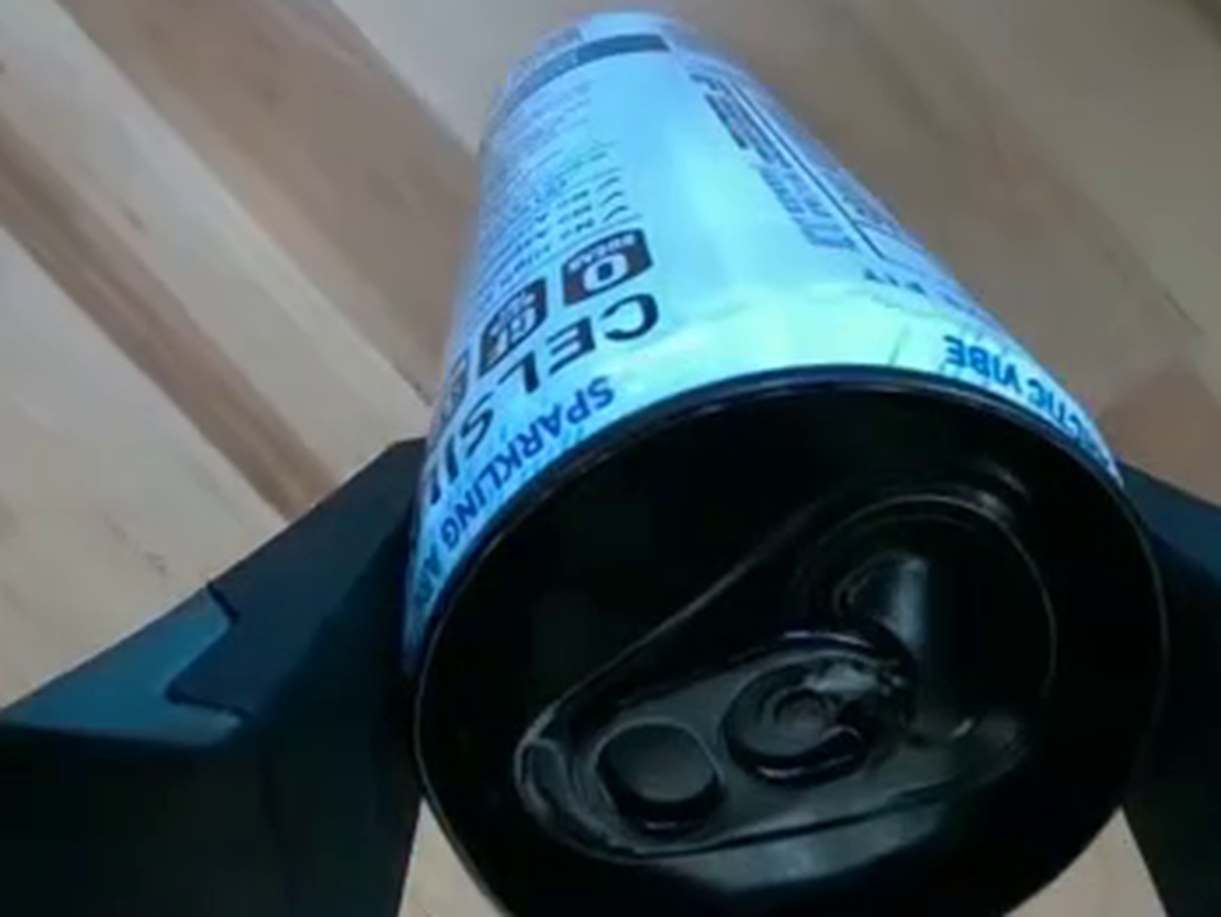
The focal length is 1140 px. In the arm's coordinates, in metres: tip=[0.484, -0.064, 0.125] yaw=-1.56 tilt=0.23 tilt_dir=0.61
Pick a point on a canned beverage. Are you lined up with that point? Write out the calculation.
Canned beverage: pixel (781, 589)
Going straight down, the gripper lands at: (778, 489)
Gap right in the image: about 0.001 m
Gap up in the image: about 0.005 m, ignoring height (the point only appears below the landing spot because of the viewpoint)
Image right, in the arm's axes = (cos(yaw), sin(yaw)) = (cos(-1.56), sin(-1.56)) = (0.011, -1.000)
Image up, in the arm's axes = (-sin(yaw), cos(yaw)) = (1.000, 0.011)
Move = gap right * image right + gap up * image up = 0.001 * (0.011, -1.000) + 0.005 * (1.000, 0.011) = (0.005, -0.001) m
New position = tip + move = (0.484, -0.064) + (0.005, -0.001) = (0.489, -0.065) m
Length of the move = sqrt(0.005^2 + (-0.001)^2) = 0.005 m
Lined up (within 0.02 m)? 0.005 < 0.02, so yes
